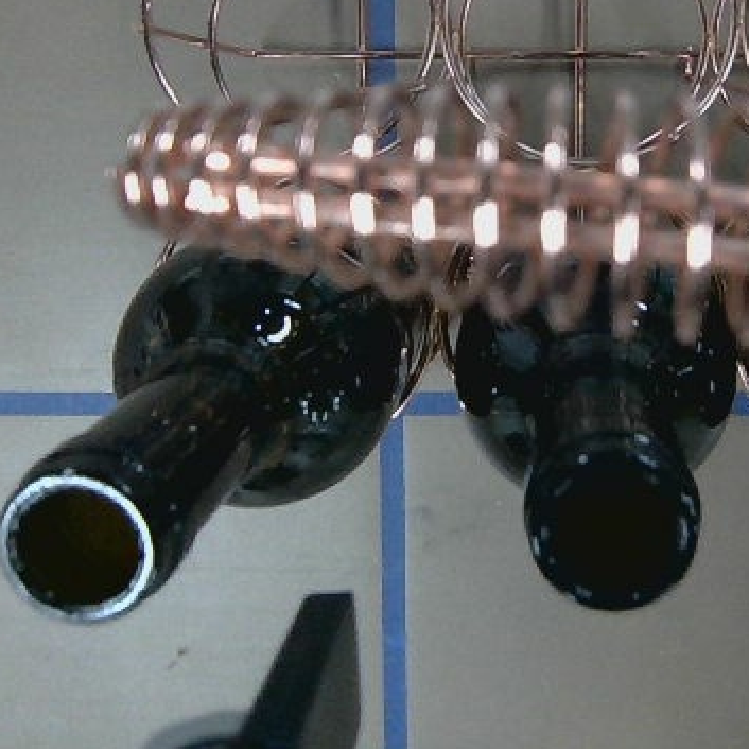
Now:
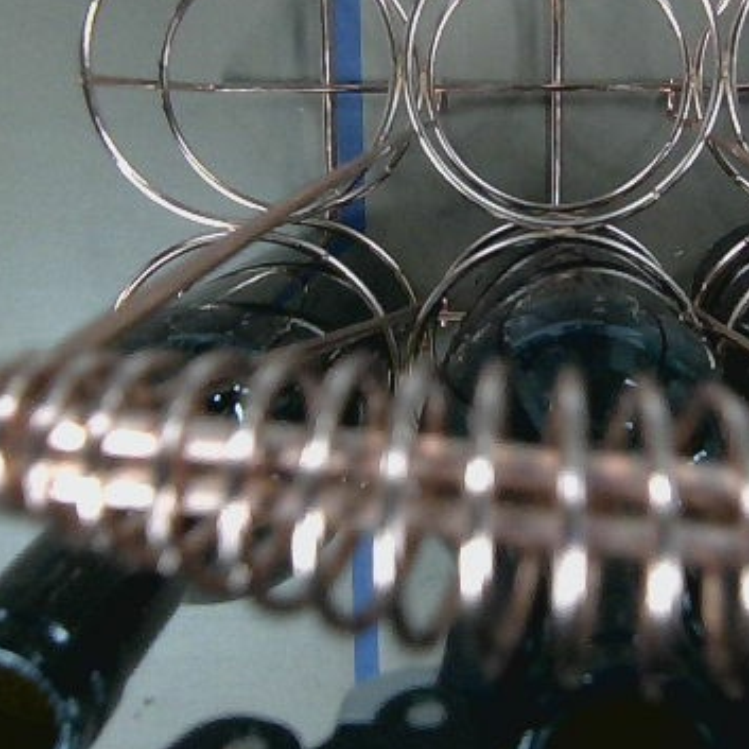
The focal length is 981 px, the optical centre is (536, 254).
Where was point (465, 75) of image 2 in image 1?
[494, 42]
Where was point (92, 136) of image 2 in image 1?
[139, 102]
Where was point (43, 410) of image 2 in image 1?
moved
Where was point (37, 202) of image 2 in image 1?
[86, 164]
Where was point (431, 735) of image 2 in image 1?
on the gripper
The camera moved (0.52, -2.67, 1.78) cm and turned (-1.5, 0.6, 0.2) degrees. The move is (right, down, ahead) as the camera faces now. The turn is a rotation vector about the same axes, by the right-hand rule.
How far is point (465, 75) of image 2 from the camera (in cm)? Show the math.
Same point in image 1: (494, 42)
Lens distortion: small
With the camera's turn undone = (494, 42) rotated by (1.5, -0.6, -0.2) degrees = (483, 15)
Shift in y = 15 − 75 = -60 px
Pixels from centre = 15 − 254 = -239 px
Depth = (focal length × move down − pixels from centre × move ahead) / shift = (981 × (-2.67) − (-239) × 1.78) / (-60) = (-2619.27 − (-425.42)) / (-60) = -2193.85 / (-60) = 36.6 cm
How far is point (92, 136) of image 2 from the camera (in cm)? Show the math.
Same point in image 1: (139, 102)
Lens distortion: small
With the camera's turn undone = (139, 102) rotated by (1.5, -0.6, -0.2) degrees = (125, 76)
Shift in y = 76 − 136 = -60 px
Pixels from centre = 76 − 254 = -178 px
Depth = (focal length × move down − pixels from centre × move ahead) / shift = (981 × (-2.67) − (-178) × 1.78) / (-60) = (-2619.27 − (-316.84)) / (-60) = -2302.43 / (-60) = 38.4 cm
